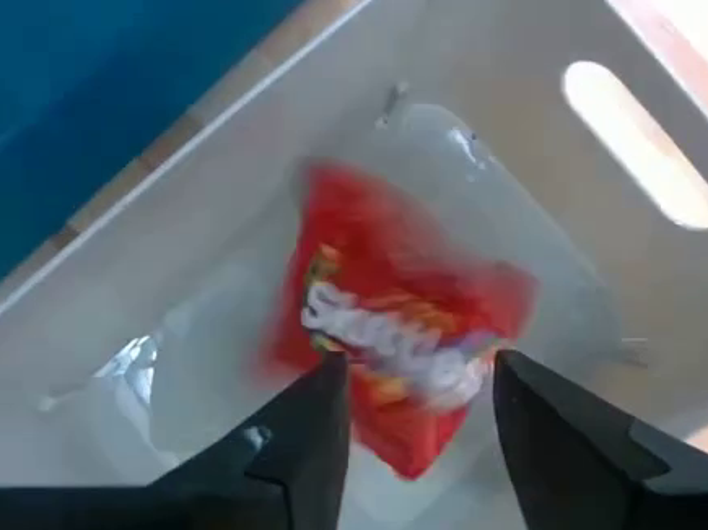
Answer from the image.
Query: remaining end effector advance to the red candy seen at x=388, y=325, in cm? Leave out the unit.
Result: 4.4
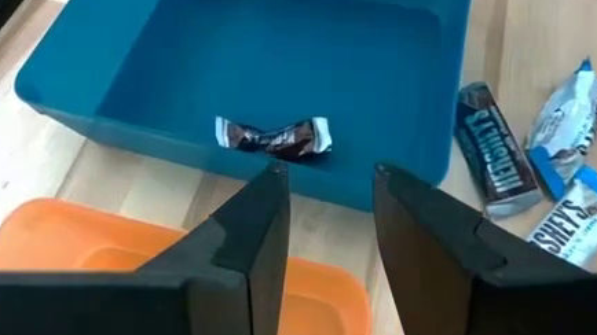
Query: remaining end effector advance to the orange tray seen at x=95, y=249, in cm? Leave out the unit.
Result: 13.0
